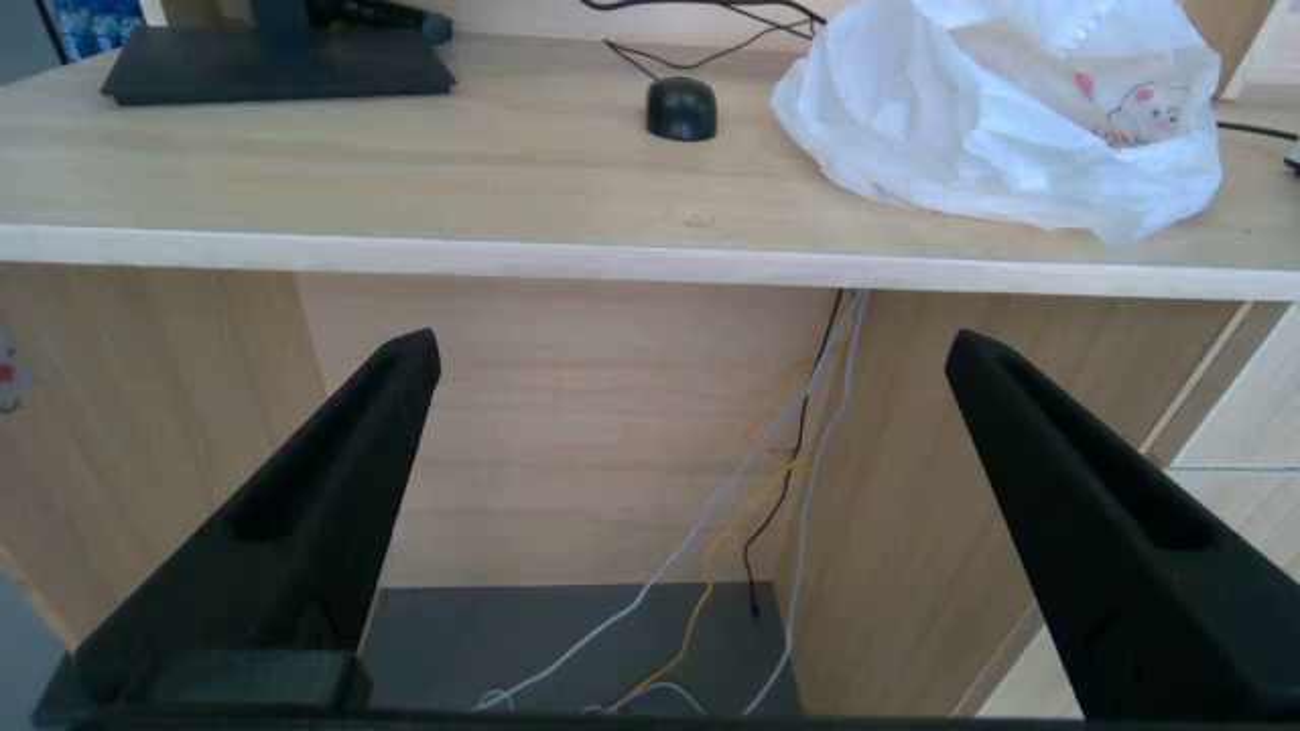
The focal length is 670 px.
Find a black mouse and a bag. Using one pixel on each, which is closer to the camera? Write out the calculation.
Black mouse: at (683, 102), depth ≈ 48.3 cm
Bag: at (1008, 110), depth ≈ 32.2 cm
Comparison: 32.2 < 48.3
Answer: bag
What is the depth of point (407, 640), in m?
1.183
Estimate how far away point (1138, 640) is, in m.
0.082
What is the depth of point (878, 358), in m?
0.876
